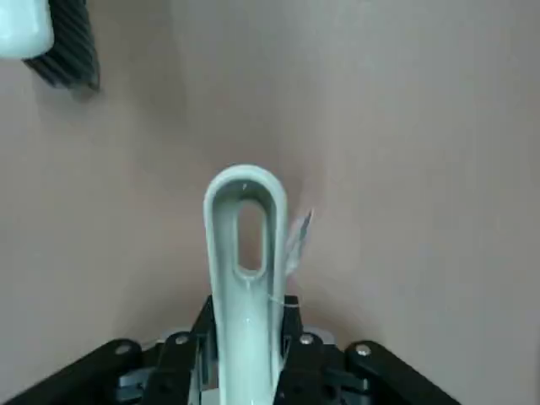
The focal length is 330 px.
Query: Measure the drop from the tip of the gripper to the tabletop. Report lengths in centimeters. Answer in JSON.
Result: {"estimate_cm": 9.7}
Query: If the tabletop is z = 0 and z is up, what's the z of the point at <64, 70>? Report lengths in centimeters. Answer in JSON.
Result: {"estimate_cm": 2.7}
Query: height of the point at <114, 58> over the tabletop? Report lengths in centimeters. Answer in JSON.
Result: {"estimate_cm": 0.0}
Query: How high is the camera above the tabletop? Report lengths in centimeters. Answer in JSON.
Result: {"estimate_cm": 24.7}
